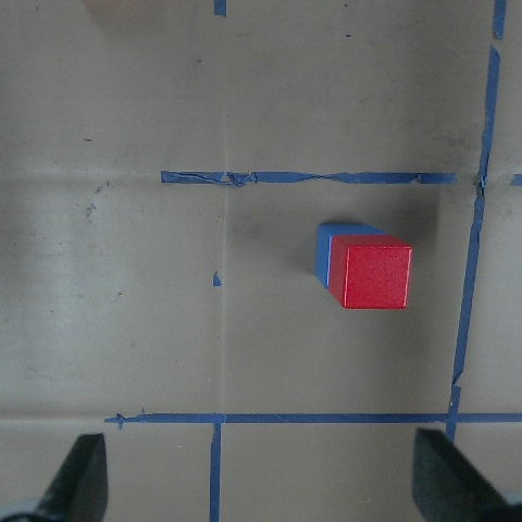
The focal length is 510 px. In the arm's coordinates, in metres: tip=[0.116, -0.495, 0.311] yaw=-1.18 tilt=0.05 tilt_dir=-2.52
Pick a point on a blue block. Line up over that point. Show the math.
Blue block: pixel (327, 231)
Going straight down, the gripper lands at: (229, 269)
Gap right in the picture ≈ 0.085 m
Gap up in the picture ≈ 0.038 m
Picture right, in the arm's axes = (cos(yaw), sin(yaw)) = (cos(-1.18), sin(-1.18)) = (0.381, -0.925)
Picture up, in the arm's axes = (-sin(yaw), cos(yaw)) = (0.925, 0.381)
Move = gap right * picture right + gap up * picture up = 0.085 * (0.381, -0.925) + 0.038 * (0.925, 0.381) = (0.068, -0.064) m
Goal = tip + move = (0.116, -0.495) + (0.068, -0.064) = (0.184, -0.559) m
Distance to move = sqrt(0.068^2 + (-0.064)^2) = 0.093 m
Lined up before the move (within 0.02 m)? 0.093 >= 0.02, so no
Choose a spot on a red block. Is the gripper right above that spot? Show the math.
Red block: pixel (371, 265)
Going straight down, the gripper lands at: (229, 269)
Gap right in the picture ≈ 0.101 m
Gap up in the picture ≈ 0.018 m
Picture right, in the arm's axes = (cos(yaw), sin(yaw)) = (cos(-1.18), sin(-1.18)) = (0.381, -0.925)
Picture up, in the arm's axes = (-sin(yaw), cos(yaw)) = (0.925, 0.381)
Move = gap right * picture right + gap up * picture up = 0.101 * (0.381, -0.925) + 0.018 * (0.925, 0.381) = (0.055, -0.087) m
Goal = tip + move = (0.116, -0.495) + (0.055, -0.087) = (0.171, -0.582) m
Distance to move = sqrt(0.055^2 + (-0.087)^2) = 0.103 m
Lined up (within 0.02 m)? 0.103 >= 0.02, so no
